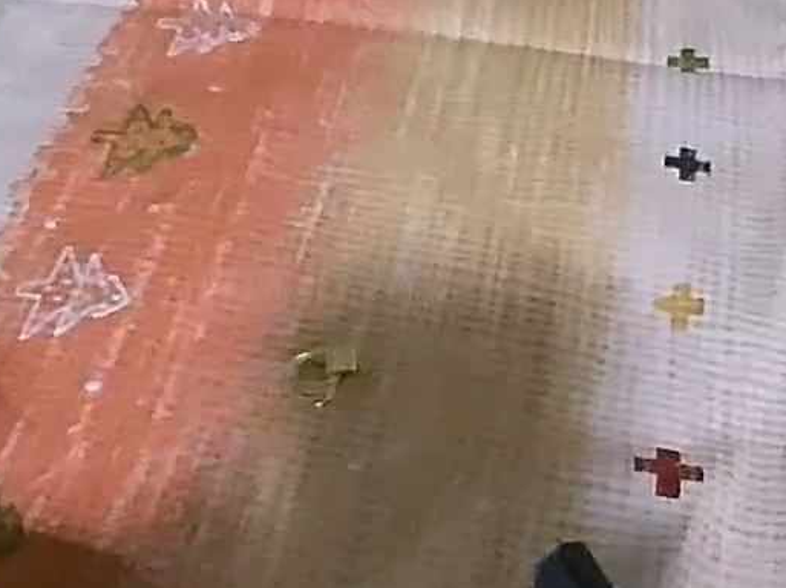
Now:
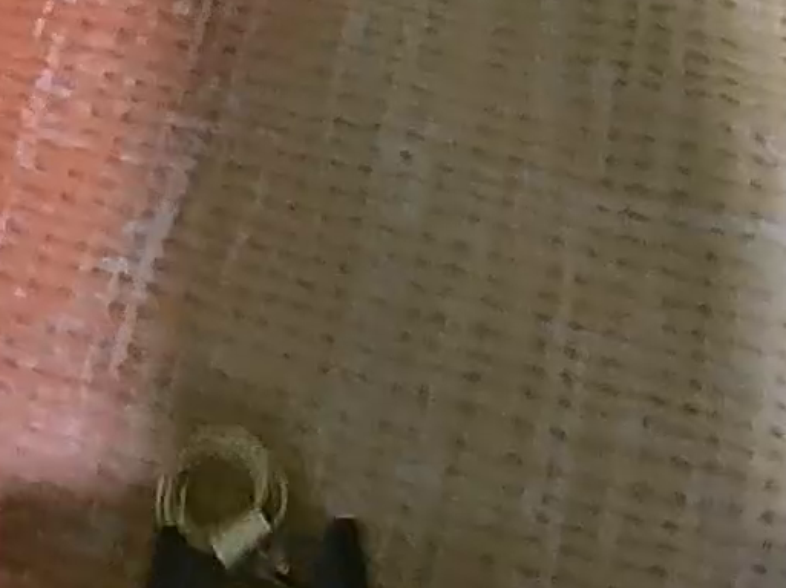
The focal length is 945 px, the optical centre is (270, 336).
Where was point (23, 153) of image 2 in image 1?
[250, 178]
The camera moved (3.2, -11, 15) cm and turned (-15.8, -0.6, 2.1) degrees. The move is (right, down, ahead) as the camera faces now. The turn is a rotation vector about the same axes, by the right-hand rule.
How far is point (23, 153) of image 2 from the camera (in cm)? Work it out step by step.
Match in image 1: (250, 178)
Lens distortion: too large to triangulate
Depth ≈ 14.7 cm
